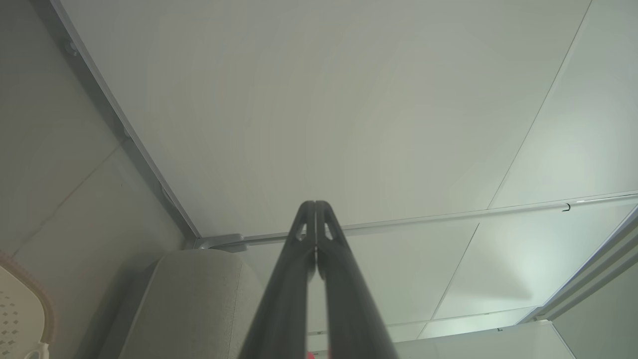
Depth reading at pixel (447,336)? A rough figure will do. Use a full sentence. In this image, the depth of pixel (447,336) is roughly 148 cm.
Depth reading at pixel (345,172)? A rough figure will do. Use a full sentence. In this image, the depth of pixel (345,172) is roughly 75 cm.
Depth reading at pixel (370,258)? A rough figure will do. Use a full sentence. In this image, the depth of pixel (370,258) is roughly 100 cm.
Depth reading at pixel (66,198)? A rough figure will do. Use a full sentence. In this image, the depth of pixel (66,198) is roughly 47 cm.
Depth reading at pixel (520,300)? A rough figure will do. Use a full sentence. In this image, the depth of pixel (520,300) is roughly 133 cm.
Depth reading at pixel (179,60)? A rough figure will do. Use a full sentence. In this image, the depth of pixel (179,60) is roughly 51 cm.
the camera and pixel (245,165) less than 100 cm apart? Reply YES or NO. YES
